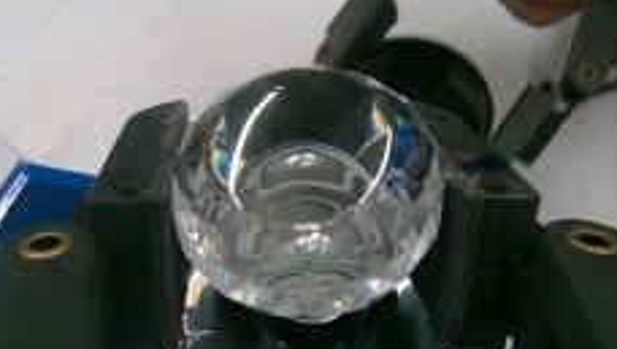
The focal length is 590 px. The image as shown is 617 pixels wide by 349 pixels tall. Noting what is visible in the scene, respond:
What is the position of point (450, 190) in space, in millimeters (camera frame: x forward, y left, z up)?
(91, -21, -3)

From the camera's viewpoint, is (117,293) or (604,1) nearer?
(117,293)

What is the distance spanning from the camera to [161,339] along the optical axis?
8.5cm

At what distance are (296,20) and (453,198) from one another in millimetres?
276

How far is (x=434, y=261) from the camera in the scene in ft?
0.32

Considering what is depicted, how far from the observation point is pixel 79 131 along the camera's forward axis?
0.30 m

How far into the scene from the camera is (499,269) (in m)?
0.09

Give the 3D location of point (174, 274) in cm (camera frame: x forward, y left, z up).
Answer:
(8.6, 2.0, -1.5)

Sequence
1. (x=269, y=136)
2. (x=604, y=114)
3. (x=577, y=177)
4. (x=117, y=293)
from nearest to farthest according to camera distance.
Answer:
1. (x=117, y=293)
2. (x=269, y=136)
3. (x=577, y=177)
4. (x=604, y=114)

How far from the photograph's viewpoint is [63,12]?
0.37 metres

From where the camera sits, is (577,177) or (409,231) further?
(577,177)

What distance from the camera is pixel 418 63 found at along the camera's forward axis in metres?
0.19

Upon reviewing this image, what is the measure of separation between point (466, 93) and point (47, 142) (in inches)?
8.36

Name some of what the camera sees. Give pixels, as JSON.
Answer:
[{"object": "clear faceted crystal knob", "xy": [307, 201]}]

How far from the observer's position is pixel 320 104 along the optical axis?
0.10 meters

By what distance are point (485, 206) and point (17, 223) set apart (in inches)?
8.48

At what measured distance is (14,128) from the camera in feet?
0.98

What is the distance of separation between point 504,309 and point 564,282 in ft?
0.06
